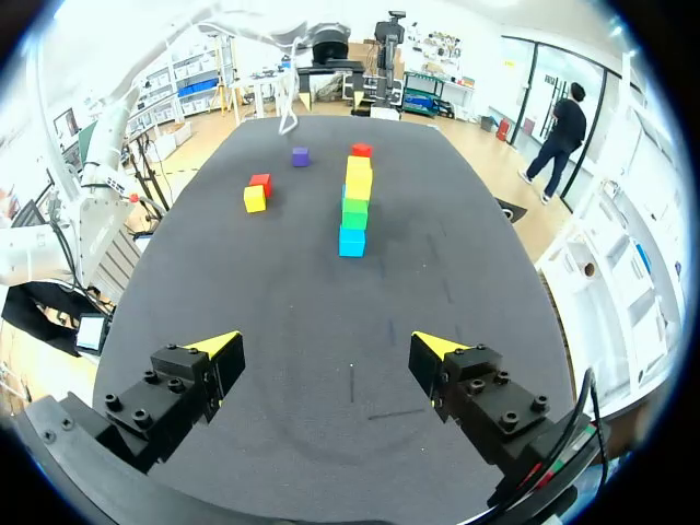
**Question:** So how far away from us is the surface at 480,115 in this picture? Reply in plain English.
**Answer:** 348.1 cm from the camera.

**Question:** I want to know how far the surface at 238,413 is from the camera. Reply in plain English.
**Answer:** Roughly 17.2 cm from the viewpoint.

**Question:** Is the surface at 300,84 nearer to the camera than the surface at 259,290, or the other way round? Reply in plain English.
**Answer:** The surface at 259,290 sits closer.

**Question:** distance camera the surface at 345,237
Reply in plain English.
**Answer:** I'd estimate 28.4 cm.

